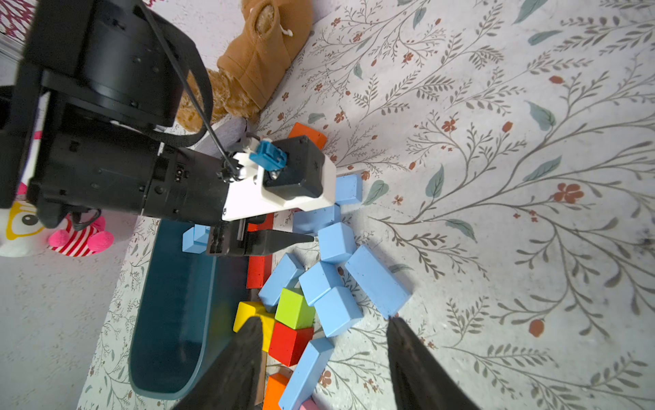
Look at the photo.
fingertip approach distance the blue cube @ <340, 309> - 8.2 centimeters
fingertip distance (the red cube @ <290, 343>) - 15.4 centimeters
the green cube @ <294, 309> side-to-side offset from the gripper axis - 3.3 centimeters left
side offset from the jaws to the blue cube @ <340, 309> - 1.3 centimeters right
